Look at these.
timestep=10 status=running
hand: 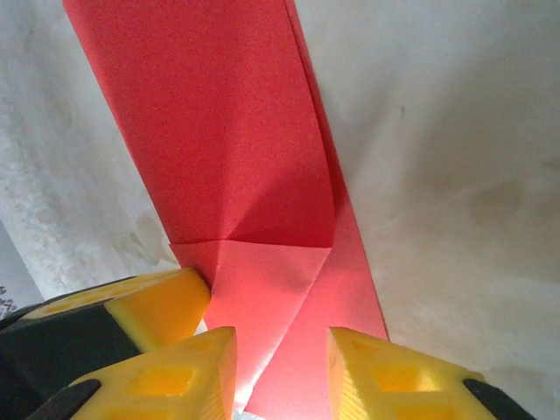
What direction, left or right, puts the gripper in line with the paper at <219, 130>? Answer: left
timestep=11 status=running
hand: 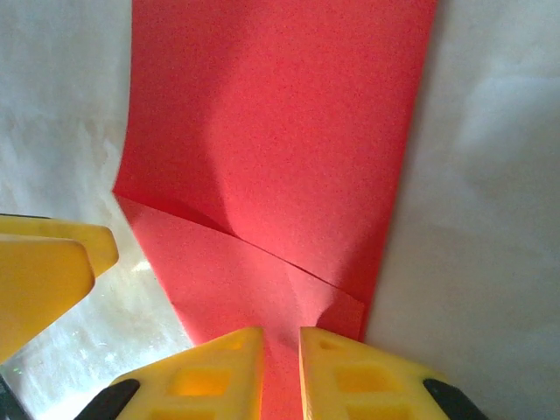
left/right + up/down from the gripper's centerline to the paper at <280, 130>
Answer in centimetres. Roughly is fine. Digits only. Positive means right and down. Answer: 0, -5
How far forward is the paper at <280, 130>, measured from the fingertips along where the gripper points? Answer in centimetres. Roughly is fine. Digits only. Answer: 2
